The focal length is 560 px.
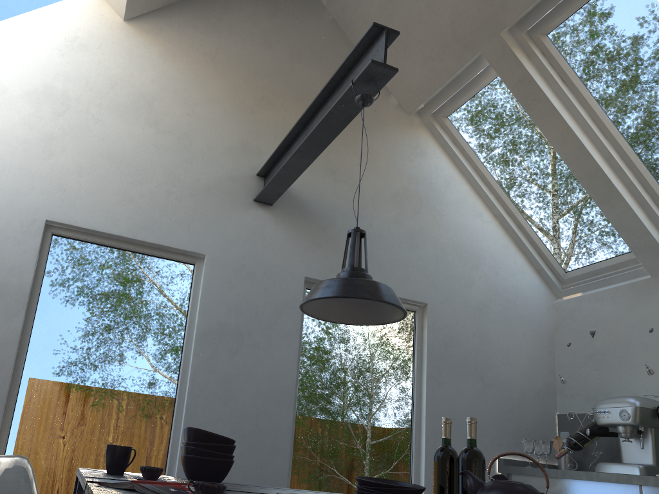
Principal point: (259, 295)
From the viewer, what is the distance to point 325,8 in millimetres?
4437

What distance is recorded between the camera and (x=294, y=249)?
384cm

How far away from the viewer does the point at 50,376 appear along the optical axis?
3.23 m

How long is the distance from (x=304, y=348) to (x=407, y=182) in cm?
157

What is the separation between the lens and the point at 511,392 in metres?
4.18

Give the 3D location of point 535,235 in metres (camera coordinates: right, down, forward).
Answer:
(2.18, -0.47, 4.45)

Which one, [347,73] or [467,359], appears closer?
[347,73]

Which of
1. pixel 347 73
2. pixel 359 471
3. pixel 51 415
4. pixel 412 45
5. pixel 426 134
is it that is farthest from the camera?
pixel 426 134

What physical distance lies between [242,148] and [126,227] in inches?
40.0

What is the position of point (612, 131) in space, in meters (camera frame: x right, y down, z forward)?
(2.23, -1.03, 3.54)

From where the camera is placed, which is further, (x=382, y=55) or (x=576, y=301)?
(x=576, y=301)

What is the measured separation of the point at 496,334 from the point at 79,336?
118 inches

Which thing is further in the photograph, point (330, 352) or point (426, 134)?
point (426, 134)

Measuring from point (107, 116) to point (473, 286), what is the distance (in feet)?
9.47

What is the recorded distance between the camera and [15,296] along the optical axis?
10.4 ft

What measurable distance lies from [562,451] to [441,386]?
32.9 inches

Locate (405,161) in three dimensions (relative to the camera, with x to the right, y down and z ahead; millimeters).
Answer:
(1131, -1029, 4344)

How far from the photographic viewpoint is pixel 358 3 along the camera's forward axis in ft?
13.8

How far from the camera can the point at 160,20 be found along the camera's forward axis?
3.91 m

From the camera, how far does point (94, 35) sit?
3715 mm

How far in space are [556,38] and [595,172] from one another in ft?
2.86

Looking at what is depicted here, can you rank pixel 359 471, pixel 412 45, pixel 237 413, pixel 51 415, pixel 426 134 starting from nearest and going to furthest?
pixel 51 415 → pixel 237 413 → pixel 359 471 → pixel 412 45 → pixel 426 134

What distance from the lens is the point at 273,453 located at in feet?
11.4
